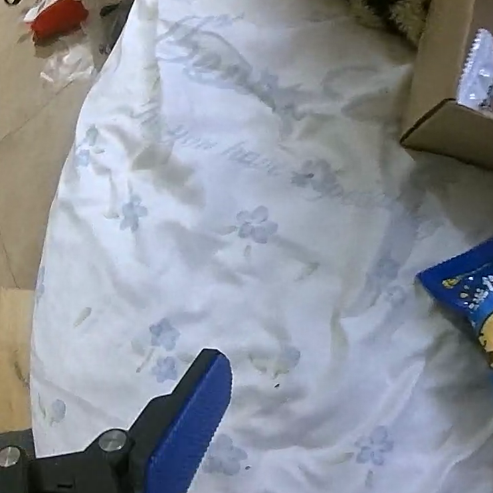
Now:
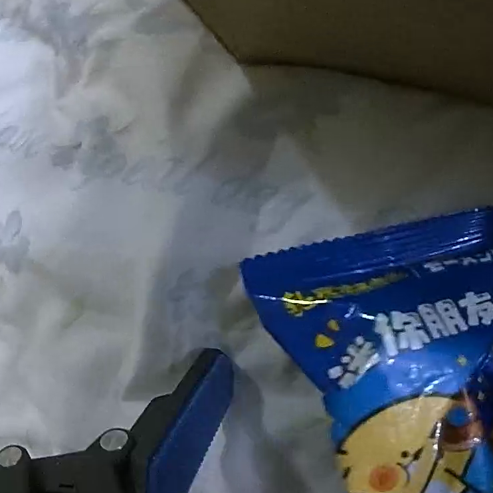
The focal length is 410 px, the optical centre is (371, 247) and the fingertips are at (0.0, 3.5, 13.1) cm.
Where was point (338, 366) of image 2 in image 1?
[471, 303]
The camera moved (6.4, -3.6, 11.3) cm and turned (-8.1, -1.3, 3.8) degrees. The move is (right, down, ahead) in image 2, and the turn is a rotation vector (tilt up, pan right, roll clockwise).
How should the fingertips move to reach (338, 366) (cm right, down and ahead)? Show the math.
Same point in image 1: (471, 303)
Lens distortion: small
Corrected for the turn = (471, 303) rotated by (8.1, 1.3, -3.8) degrees = (482, 238)
Shift in x = 482 - 338 = 144 px
Pixels from centre = 482 - 371 = 111 px
Depth = (focal length * move right - pixels from centre * move ahead) / shift = (410 * 6.4 - 111 * 11.3) / 144 = (2624 - 1254.3) / 144 = 1369.7 / 144 = 9.5 cm
Right of the camera = (x - centre x) * depth / focal length = (338 - 371) * 9.5 / 410 = -0.8 cm
Down from the camera = (y - centre y) * depth / focal length = (366 - 247) * 9.5 / 410 = 2.8 cm
Offset = (right, down, depth) - fingertips = (-0.8, 2.8, 9.5) - (0.0, 3.5, 13.1) = (-0.8, -0.7, -3.6) cm
Between the fingers? maybe
